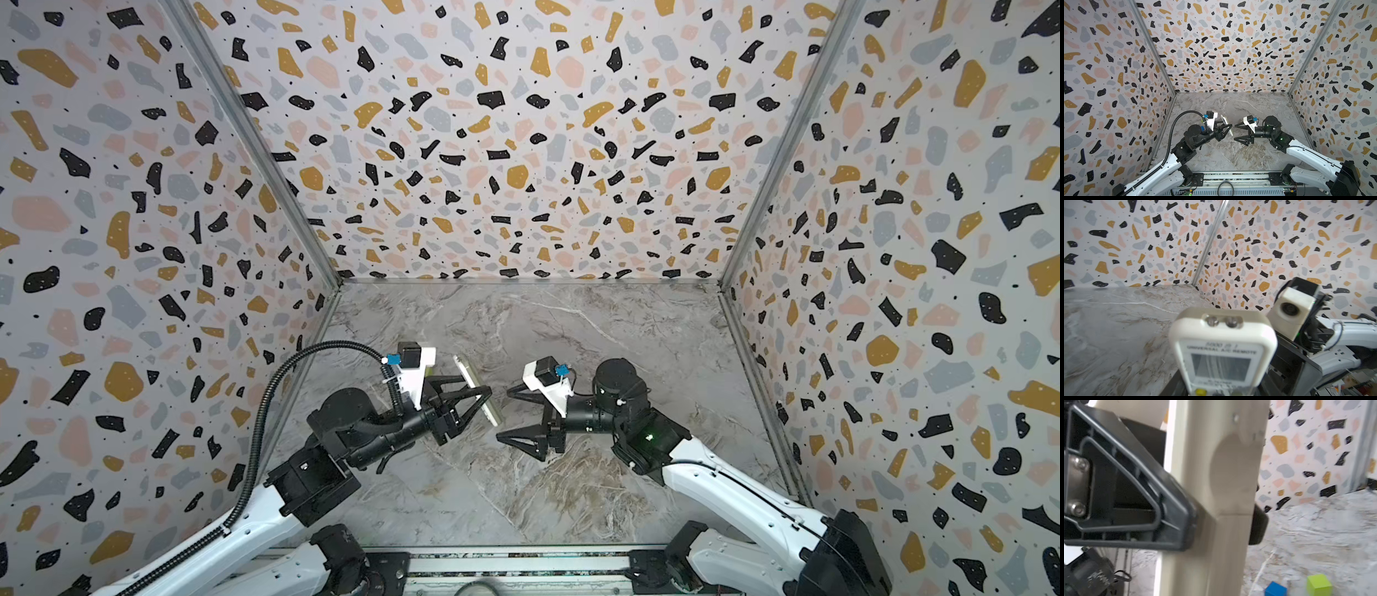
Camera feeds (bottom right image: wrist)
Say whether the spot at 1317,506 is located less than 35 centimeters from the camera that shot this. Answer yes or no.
no

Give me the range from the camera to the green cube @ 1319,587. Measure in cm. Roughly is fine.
The camera is 44 centimeters from the green cube @ 1319,587.

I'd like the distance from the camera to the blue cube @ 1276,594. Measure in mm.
427 millimeters or so.

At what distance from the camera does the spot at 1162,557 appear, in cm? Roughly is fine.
It's 9 centimeters away.

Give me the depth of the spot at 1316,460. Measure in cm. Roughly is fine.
Maybe 79 centimeters.

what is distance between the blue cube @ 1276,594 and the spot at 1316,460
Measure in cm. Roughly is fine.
Somewhere around 48 centimeters.

